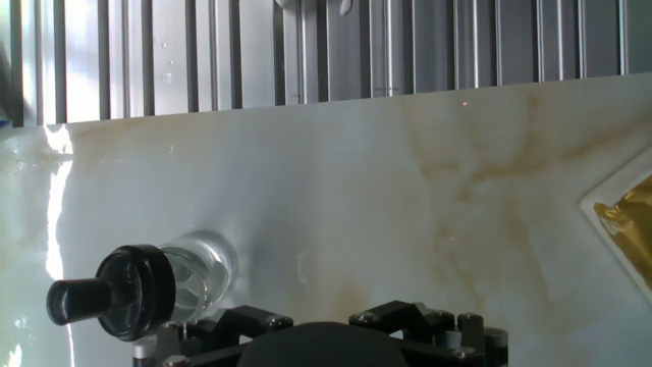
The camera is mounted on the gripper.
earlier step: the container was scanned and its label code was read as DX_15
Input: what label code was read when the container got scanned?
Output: the label code was read as DX_15.
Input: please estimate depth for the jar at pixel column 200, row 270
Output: 34.3 cm
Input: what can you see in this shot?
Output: a clear container with a black top, a gold and white flat item, a pale tabletop, a ridged metallic surface and a black gripper
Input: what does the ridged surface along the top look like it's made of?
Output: shiny metal, by the look of it
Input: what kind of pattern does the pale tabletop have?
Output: it has a marble-like pattern with soft brownish veins.
